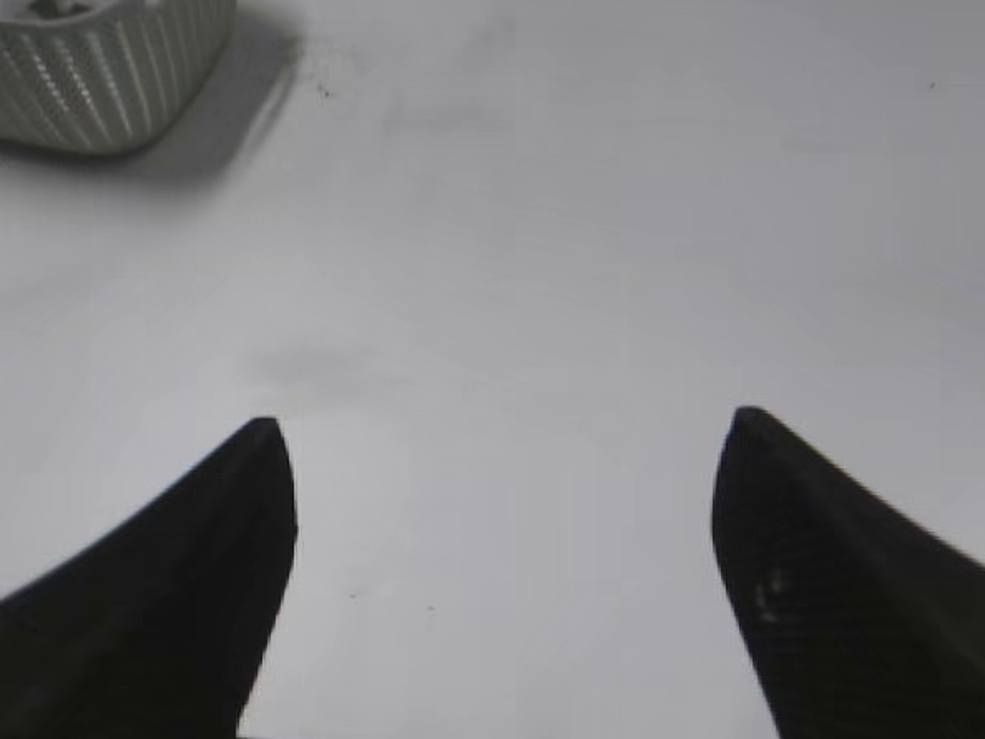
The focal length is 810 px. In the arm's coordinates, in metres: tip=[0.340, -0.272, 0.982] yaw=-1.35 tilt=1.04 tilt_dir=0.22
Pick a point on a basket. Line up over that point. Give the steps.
Basket: at (98, 57)
Spot straight below the gripper: (502, 706)
Gap right in the picture: about -0.164 m
Gap up in the picture: about 0.233 m
Picture right, in the arm's axes = (cos(yaw), sin(yaw)) = (cos(-1.35), sin(-1.35)) = (0.219, -0.976)
Picture up, in the arm's axes = (-sin(yaw), cos(yaw)) = (0.976, 0.219)
Move = gap right * picture right + gap up * picture up = -0.164 * (0.219, -0.976) + 0.233 * (0.976, 0.219) = (0.191, 0.211) m
New position = tip + move = (0.340, -0.272) + (0.191, 0.211) = (0.531, -0.061) m
Distance to move = sqrt(0.191^2 + 0.211^2) = 0.285 m
Lined up to begin with (within 0.02 m)? 0.285 >= 0.02, so no
